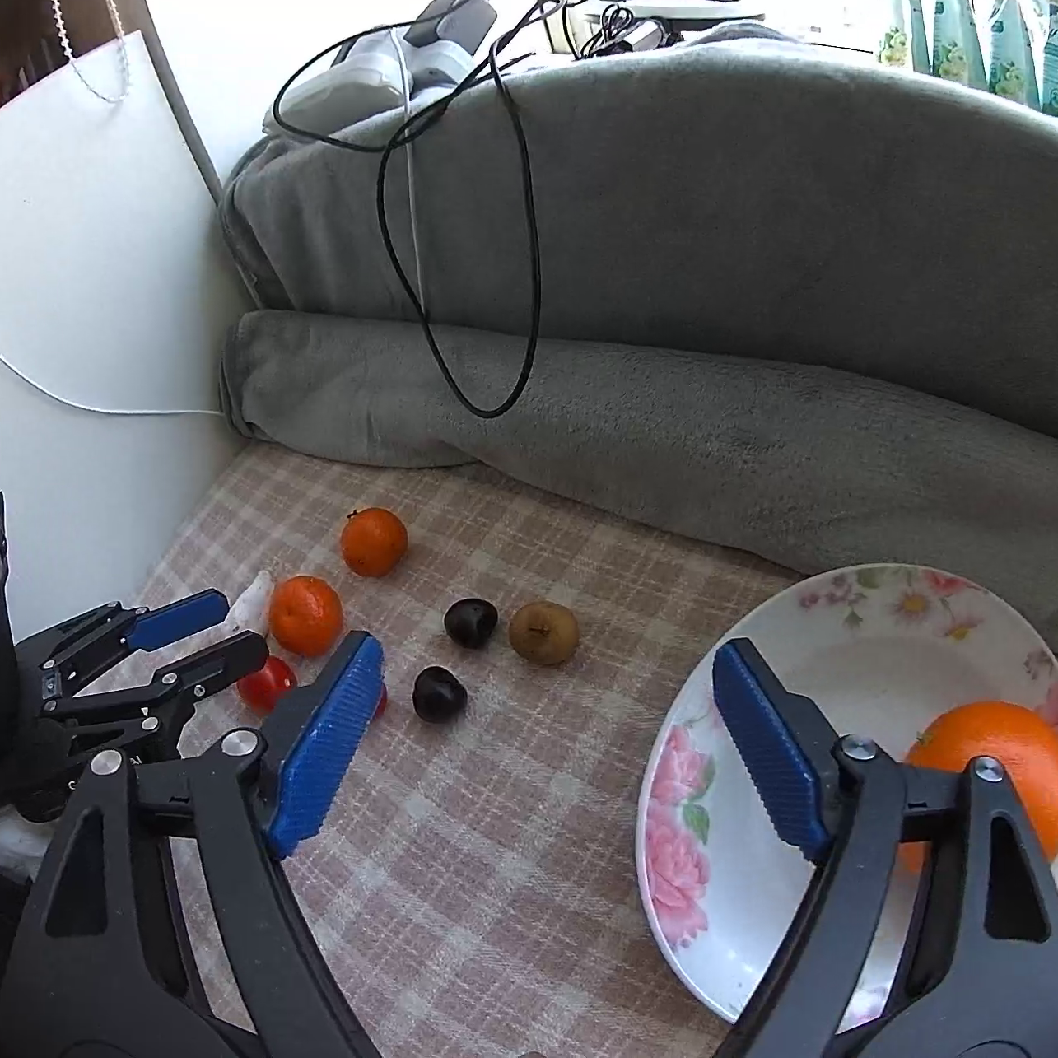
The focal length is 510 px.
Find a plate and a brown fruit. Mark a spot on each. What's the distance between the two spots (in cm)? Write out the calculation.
Plate: at (891, 647), depth ≈ 15.7 cm
Brown fruit: at (542, 628), depth ≈ 19.4 cm
Offset across the image ≈ 13.5 cm
Depth offset = 19.4 - 15.7 = 3.7 cm
Total distance = √(offset across the image² + depth offset²) = √(13.5² + 3.7²) = 14.0 cm
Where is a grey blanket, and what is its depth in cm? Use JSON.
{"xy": [785, 216], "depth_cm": 14.7}
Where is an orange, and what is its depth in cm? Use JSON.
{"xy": [305, 617], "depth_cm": 22.4}
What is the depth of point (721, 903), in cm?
11.9
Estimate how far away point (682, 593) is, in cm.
21.8
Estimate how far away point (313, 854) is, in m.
0.17
